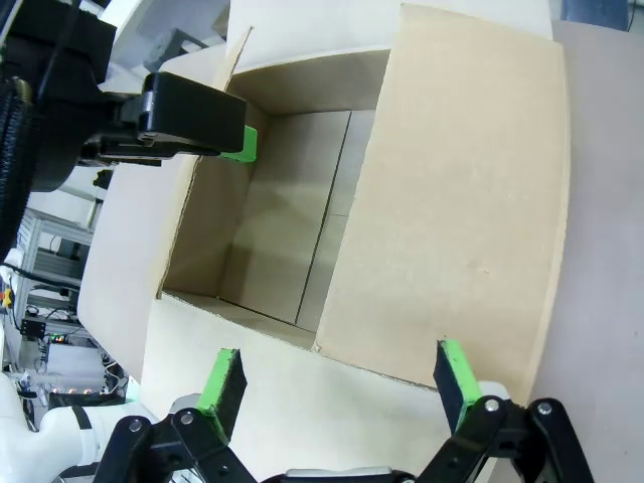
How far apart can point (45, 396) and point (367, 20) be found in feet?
7.524

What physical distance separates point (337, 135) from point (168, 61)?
52.9cm

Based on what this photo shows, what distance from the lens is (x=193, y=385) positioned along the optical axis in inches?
11.59

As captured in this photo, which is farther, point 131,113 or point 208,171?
point 208,171

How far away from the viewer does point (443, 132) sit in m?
0.192

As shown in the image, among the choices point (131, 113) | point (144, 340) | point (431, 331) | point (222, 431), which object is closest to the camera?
point (222, 431)

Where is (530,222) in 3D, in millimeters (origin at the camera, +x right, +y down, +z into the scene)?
(113, -15, 175)

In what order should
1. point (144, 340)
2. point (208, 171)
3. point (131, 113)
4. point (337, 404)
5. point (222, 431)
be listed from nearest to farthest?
point (222, 431), point (131, 113), point (337, 404), point (208, 171), point (144, 340)

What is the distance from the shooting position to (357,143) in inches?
14.73

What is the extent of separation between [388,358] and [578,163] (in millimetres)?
246

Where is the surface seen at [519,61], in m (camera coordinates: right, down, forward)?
(0.126, -0.121, 0.187)

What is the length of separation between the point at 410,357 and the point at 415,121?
0.131m

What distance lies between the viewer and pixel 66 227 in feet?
4.986

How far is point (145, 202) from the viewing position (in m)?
0.567

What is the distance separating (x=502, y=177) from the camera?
181mm

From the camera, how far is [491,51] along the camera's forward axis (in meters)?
0.192

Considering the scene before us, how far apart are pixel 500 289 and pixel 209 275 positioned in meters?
0.333

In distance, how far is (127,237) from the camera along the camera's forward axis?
57.5cm

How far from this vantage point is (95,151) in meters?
0.162

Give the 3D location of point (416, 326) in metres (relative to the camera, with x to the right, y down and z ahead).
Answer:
(0.048, 0.039, 0.180)

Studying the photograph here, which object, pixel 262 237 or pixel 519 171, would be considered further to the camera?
pixel 262 237

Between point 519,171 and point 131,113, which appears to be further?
point 519,171

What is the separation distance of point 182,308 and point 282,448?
0.509 ft
